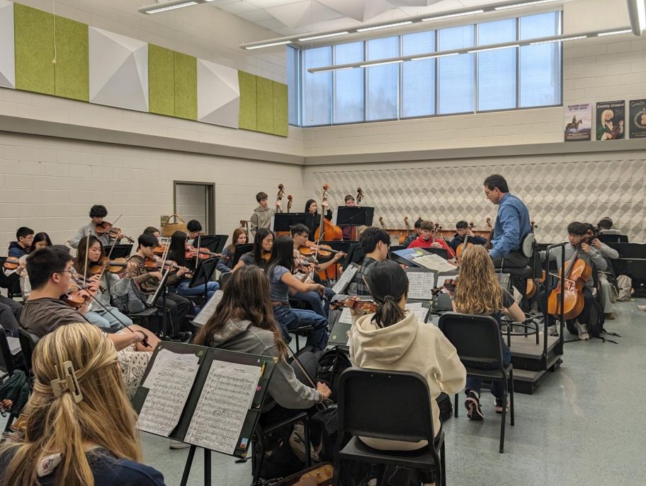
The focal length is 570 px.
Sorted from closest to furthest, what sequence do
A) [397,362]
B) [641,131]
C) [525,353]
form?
[397,362] < [525,353] < [641,131]

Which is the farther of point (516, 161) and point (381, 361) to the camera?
point (516, 161)

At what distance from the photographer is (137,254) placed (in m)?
6.13

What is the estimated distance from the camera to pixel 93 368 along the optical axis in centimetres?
136

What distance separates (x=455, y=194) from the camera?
11580 mm

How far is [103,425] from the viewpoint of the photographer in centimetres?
134

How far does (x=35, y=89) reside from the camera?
26.0ft

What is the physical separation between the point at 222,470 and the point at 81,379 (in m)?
2.24

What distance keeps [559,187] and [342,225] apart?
419cm

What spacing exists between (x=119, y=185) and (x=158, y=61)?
2208 millimetres

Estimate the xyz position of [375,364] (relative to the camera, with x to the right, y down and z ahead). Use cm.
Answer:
(23, 54, 252)

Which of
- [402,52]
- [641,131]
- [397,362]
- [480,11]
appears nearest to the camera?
[397,362]

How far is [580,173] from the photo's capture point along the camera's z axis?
10.3m

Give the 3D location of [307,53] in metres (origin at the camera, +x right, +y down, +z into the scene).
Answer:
(-0.37, -4.47, 13.25)

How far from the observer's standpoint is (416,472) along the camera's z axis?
2.64 m

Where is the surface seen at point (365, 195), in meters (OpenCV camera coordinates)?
(0.95, -1.06, 12.57)

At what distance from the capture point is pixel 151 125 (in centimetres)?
955

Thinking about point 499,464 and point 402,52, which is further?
point 402,52

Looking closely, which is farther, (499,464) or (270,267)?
(270,267)

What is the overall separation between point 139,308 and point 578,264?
4657 mm

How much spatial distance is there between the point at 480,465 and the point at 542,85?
9.15 m

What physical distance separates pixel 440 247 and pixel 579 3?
585cm

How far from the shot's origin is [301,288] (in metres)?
5.05
